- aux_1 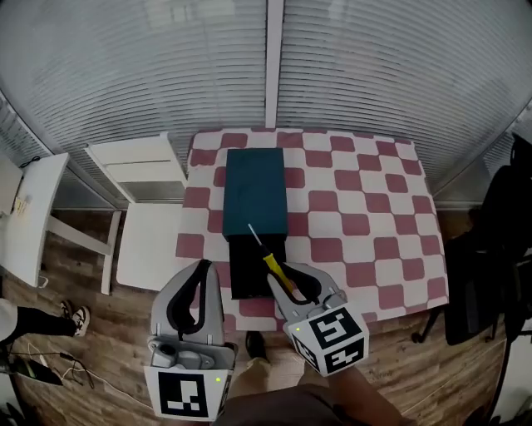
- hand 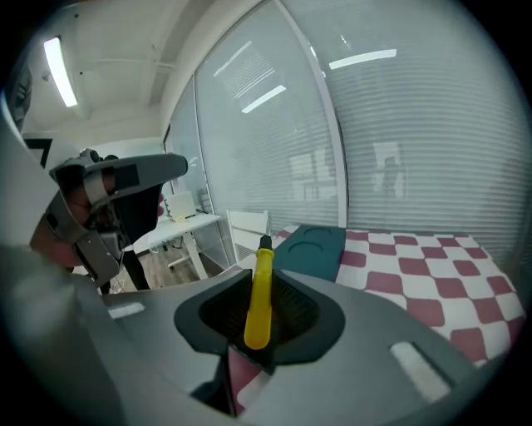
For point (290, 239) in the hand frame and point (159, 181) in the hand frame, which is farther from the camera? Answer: Point (290, 239) in the hand frame.
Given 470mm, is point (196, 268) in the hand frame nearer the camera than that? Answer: No.
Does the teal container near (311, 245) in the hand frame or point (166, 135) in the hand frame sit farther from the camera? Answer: Point (166, 135) in the hand frame.
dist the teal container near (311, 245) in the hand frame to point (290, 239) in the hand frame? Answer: 64mm.
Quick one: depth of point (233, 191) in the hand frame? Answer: 848mm.
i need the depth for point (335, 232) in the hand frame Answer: 313mm.
